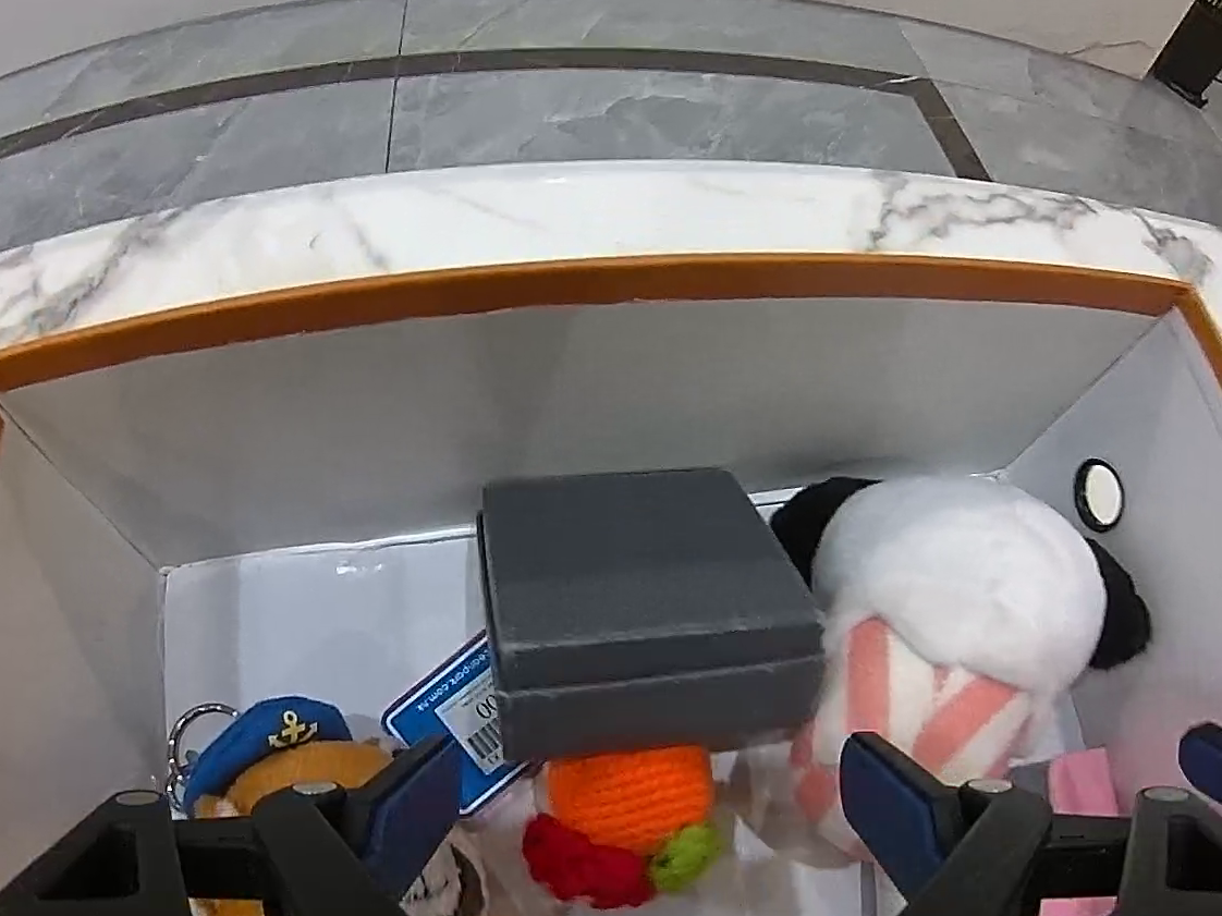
Prompt: Which vertical edge of the picture, right or left, is furthest from the panda plush? Format: JSON
Response: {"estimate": "left"}

Prompt: Cropping slivers off the image's upper edge, which object is lost sooner, the orange knitted toy or the panda plush? Format: JSON
Response: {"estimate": "the panda plush"}

Prompt: If the left and right halves of the photo were swapped, would the panda plush end up in the right half? Format: JSON
Response: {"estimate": "no"}

Prompt: Reading the image line by line, starting at the top like a page of text, which of the panda plush or the orange knitted toy comes later? Format: JSON
Response: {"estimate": "the orange knitted toy"}

